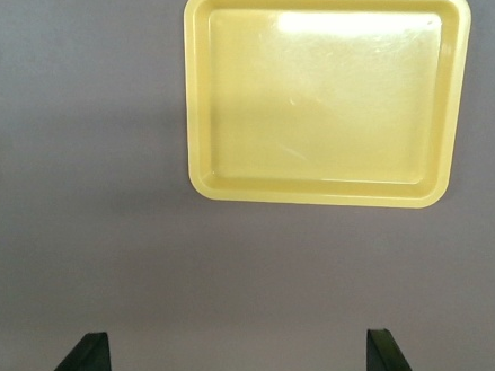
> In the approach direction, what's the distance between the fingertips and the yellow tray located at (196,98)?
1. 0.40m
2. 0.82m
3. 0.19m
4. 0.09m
1
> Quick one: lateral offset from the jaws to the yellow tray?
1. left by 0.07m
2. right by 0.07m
1
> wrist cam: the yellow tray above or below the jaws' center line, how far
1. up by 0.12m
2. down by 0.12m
1
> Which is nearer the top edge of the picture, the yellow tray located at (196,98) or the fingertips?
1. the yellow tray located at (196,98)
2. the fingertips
1
